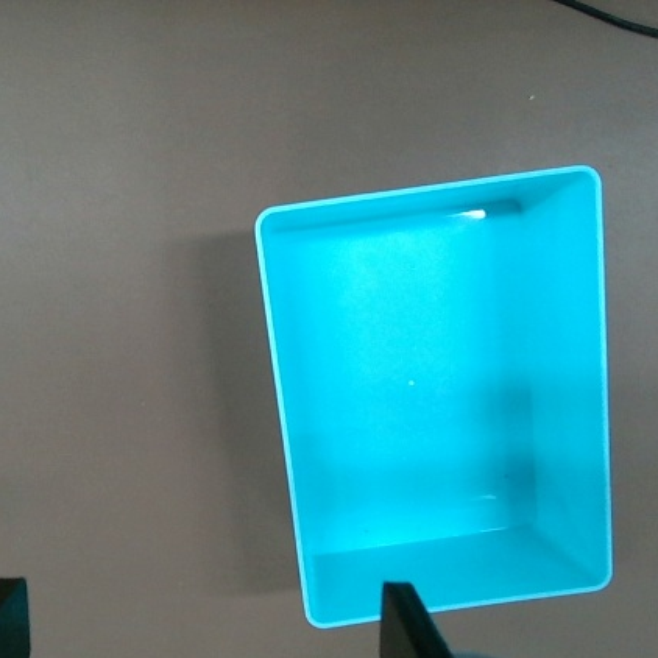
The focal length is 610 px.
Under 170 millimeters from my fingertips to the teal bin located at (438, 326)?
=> No.
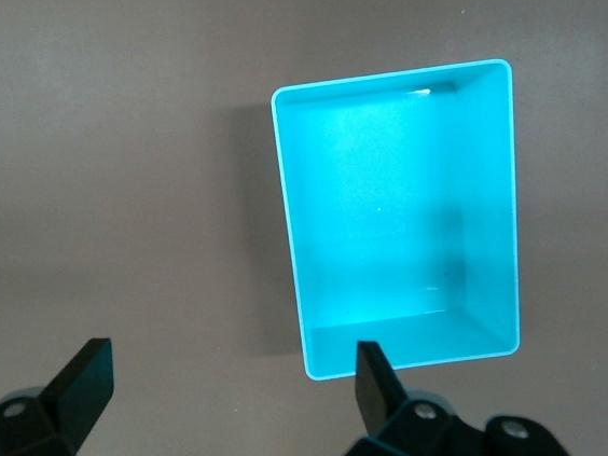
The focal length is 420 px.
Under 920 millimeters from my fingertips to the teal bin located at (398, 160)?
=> Yes.
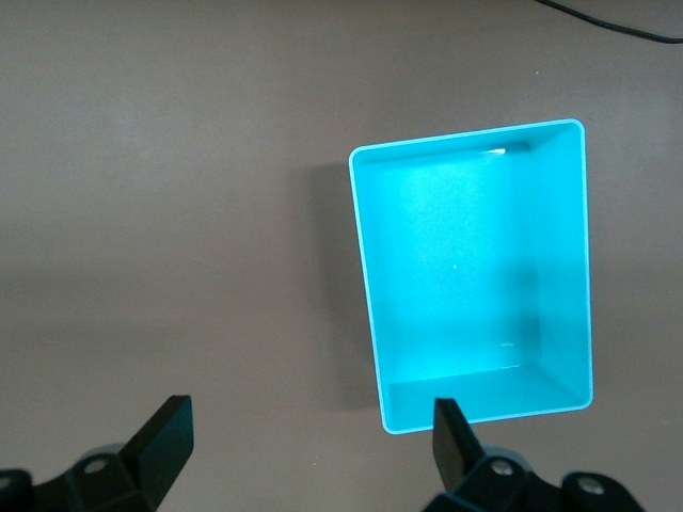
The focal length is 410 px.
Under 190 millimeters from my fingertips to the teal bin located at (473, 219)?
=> No.
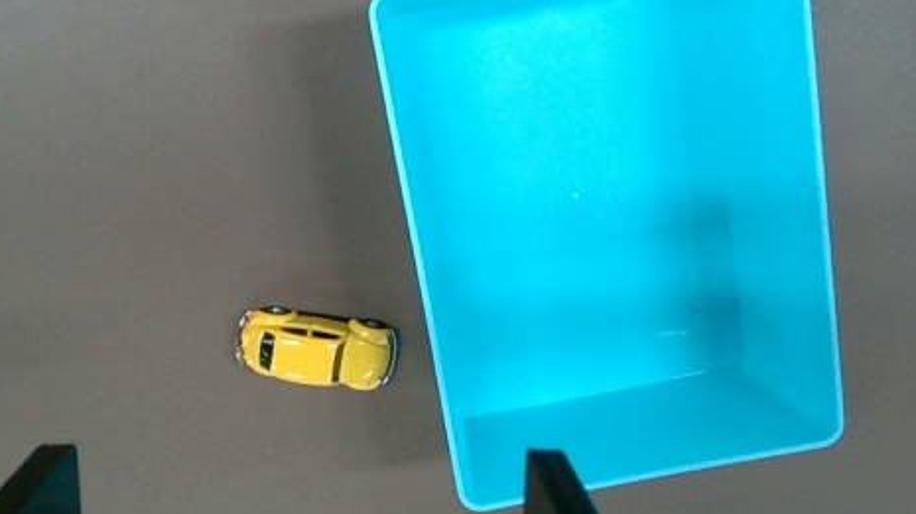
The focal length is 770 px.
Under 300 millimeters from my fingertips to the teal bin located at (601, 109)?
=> No.
